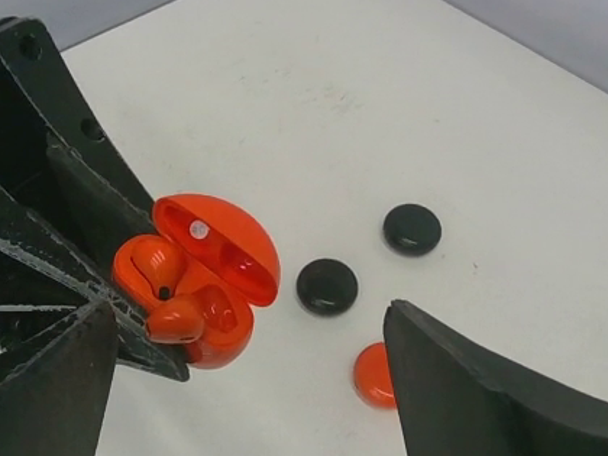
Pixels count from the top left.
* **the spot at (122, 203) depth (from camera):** 18cm.
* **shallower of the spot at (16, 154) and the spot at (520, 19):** The spot at (16, 154).
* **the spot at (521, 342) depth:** 45cm.
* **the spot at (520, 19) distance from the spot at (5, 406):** 73cm.
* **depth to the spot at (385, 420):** 40cm.
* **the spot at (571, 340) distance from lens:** 45cm.
